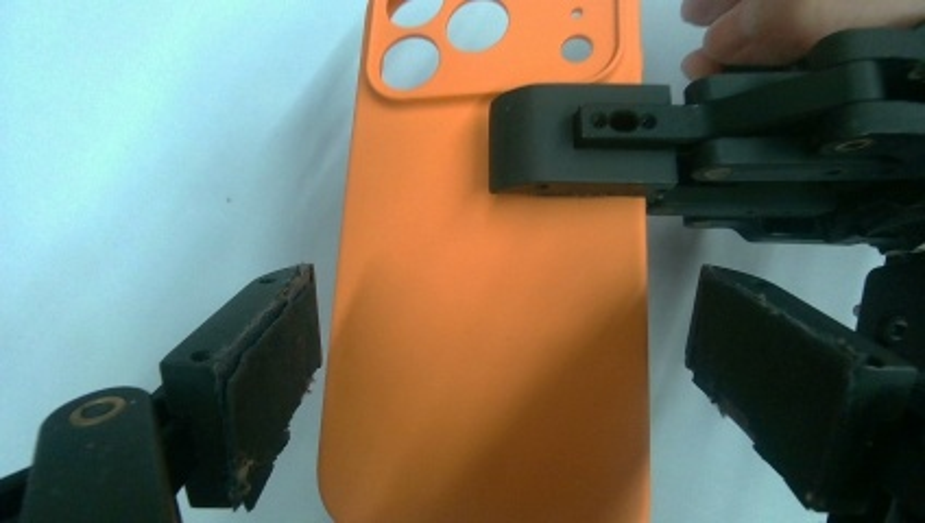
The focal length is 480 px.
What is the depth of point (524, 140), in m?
0.09
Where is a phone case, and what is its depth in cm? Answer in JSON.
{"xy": [481, 327], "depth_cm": 8.2}
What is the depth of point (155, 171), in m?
0.17
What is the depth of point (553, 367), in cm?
8.2
